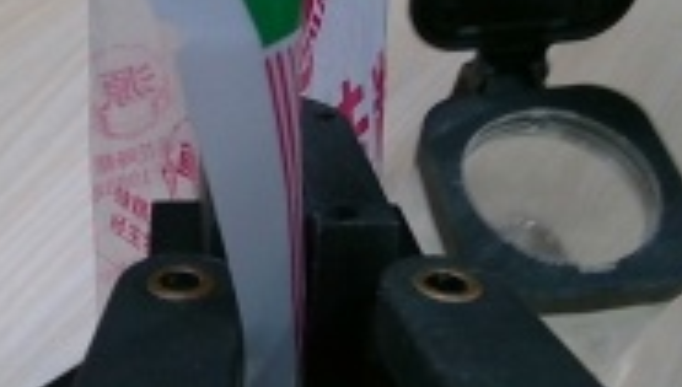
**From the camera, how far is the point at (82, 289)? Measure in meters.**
0.303

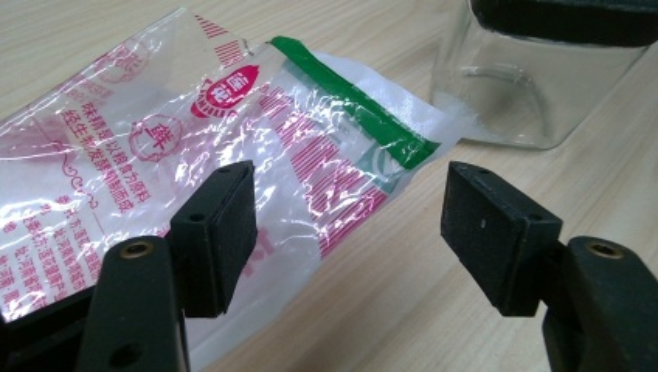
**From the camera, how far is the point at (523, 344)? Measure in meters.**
0.132

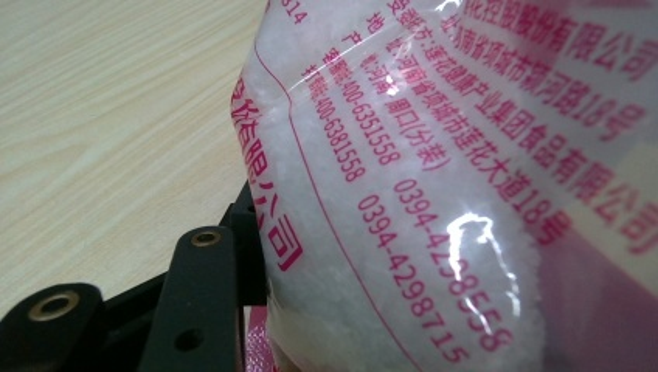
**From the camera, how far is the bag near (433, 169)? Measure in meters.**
0.066

